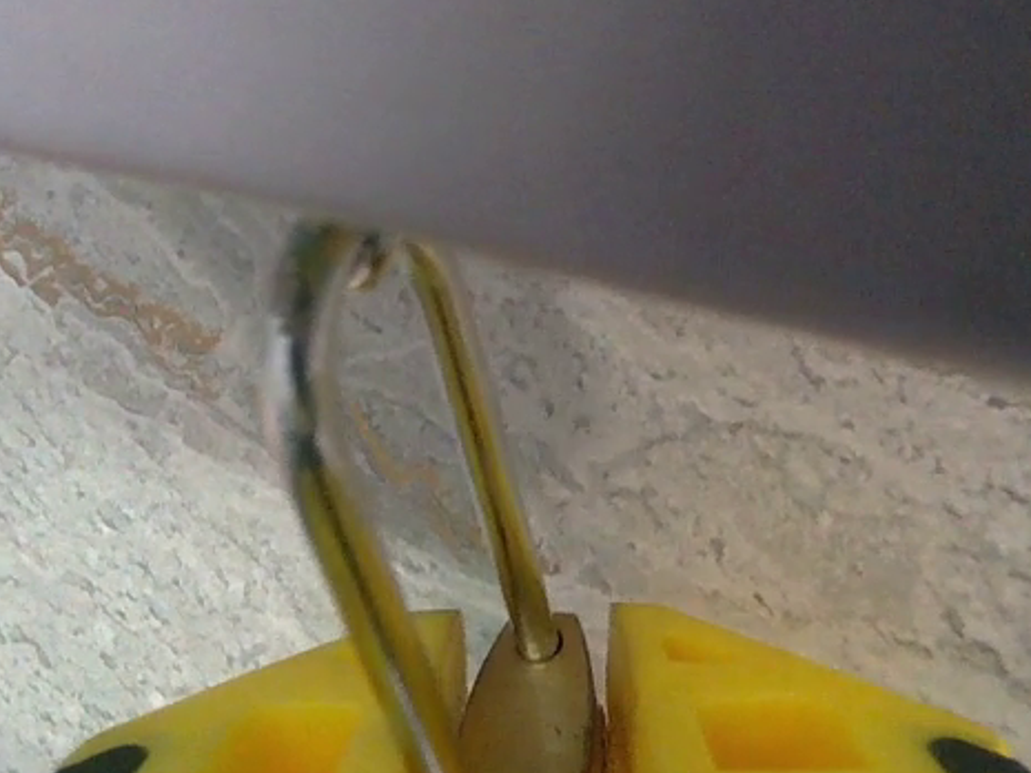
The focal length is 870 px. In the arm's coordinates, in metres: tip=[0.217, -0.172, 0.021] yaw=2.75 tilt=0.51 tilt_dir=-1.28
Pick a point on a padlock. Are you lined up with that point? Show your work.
Padlock: pixel (531, 698)
Spot straight below the gripper: (533, 660)
Offset right in the picture ≈ 0.003 m
Offset up in the picture ≈ 0.001 m
Picture right, in the arm's axes = (cos(yaw), sin(yaw)) = (cos(2.75), sin(2.75)) = (-0.924, 0.382)
Picture up, in the arm's axes = (-sin(yaw), cos(yaw)) = (-0.382, -0.924)
Move = offset right × picture right + offset up × picture up = 0.003 × (-0.924, 0.382) + 0.001 × (-0.382, -0.924) = (-0.003, 0.000) m
New position = tip + move = (0.217, -0.172) + (-0.003, 0.000) = (0.214, -0.172) m
Distance to move = √((-0.003)² + 0.000²) = 0.003 m
Lined up (within 0.02 m)? 0.003 < 0.02, so yes
